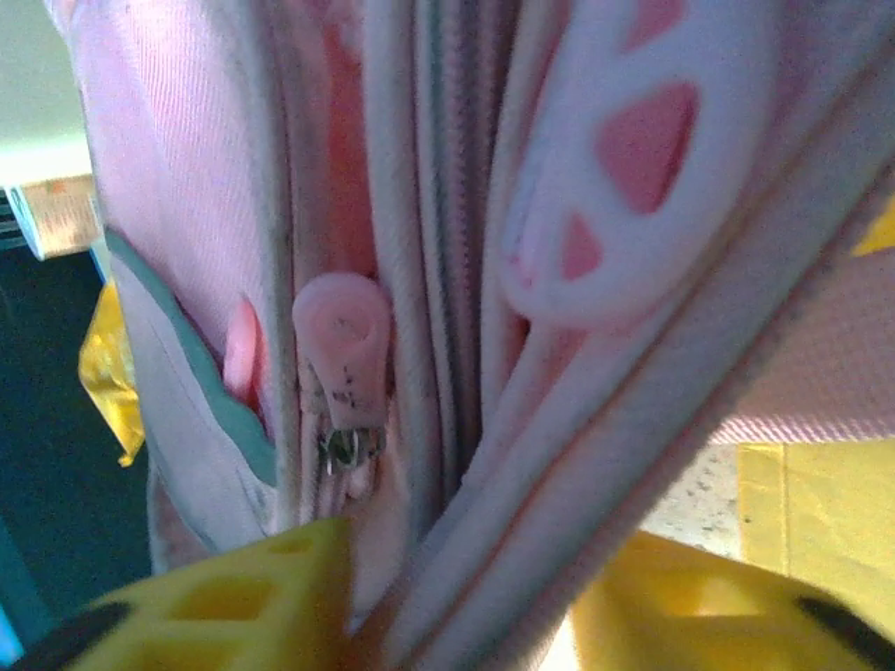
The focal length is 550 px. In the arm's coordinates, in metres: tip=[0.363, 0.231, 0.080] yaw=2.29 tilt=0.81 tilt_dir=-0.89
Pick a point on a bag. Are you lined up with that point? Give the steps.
Bag: pixel (457, 262)
Going straight down, the gripper lands at: (457, 544)
Error right in the image: about -0.005 m
Error up in the image: about 0.048 m
Image right, in the arm's axes = (cos(yaw), sin(yaw)) = (cos(2.29), sin(2.29)) = (-0.659, 0.752)
Image up, in the arm's axes = (-sin(yaw), cos(yaw)) = (-0.752, -0.659)
Move = error right * image right + error up * image up = -0.005 * (-0.659, 0.752) + 0.048 * (-0.752, -0.659) = (-0.033, -0.035) m
New position = tip + move = (0.363, 0.231) + (-0.033, -0.035) = (0.330, 0.196) m
Length of the move = sqrt((-0.033)^2 + (-0.035)^2) = 0.048 m
Lined up (within 0.02 m)? 0.048 >= 0.02, so no
